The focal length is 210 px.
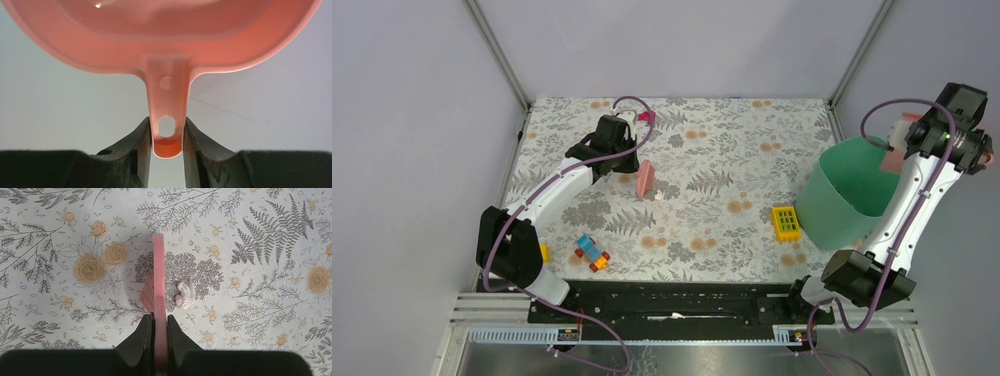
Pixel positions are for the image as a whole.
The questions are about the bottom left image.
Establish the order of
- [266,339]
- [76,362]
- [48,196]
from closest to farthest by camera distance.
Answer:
[76,362] → [48,196] → [266,339]

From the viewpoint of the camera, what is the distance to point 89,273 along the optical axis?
0.28 meters

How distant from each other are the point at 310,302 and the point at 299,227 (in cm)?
12.7

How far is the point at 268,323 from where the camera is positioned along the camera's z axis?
1.102 feet

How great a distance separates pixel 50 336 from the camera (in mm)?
270

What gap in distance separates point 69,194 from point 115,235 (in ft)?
0.25

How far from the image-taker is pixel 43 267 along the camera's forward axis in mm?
264

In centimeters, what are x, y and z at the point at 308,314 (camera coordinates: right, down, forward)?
(24.4, 5.5, 35.1)

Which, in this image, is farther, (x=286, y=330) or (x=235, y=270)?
(x=286, y=330)

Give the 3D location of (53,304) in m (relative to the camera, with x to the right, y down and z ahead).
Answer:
(-0.148, 0.030, 0.268)

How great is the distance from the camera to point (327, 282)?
1.164ft

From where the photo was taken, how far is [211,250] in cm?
30.8

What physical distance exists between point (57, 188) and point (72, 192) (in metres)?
0.02

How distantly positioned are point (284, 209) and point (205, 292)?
0.18 meters

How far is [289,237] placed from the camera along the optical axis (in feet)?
1.10

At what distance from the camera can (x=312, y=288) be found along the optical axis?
34.9 cm

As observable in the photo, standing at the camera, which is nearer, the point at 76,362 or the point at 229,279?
the point at 76,362
